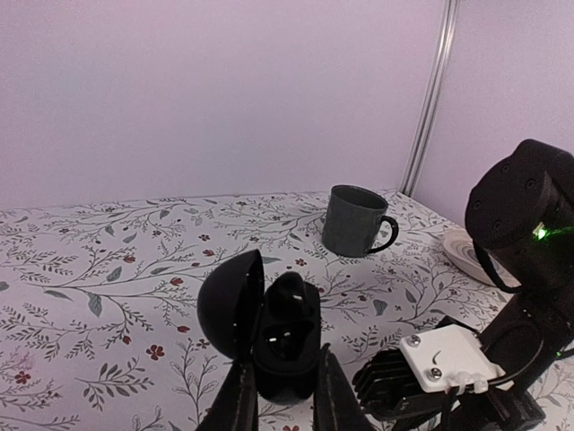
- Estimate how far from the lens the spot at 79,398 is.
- 17.2cm
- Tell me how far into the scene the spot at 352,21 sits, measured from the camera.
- 54.0cm
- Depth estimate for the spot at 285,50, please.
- 50.8cm
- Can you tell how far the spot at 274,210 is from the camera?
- 56.1cm
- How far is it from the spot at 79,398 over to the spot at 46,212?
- 34.7cm
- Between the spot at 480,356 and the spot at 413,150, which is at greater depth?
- the spot at 413,150
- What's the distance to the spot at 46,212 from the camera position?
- 39.2cm
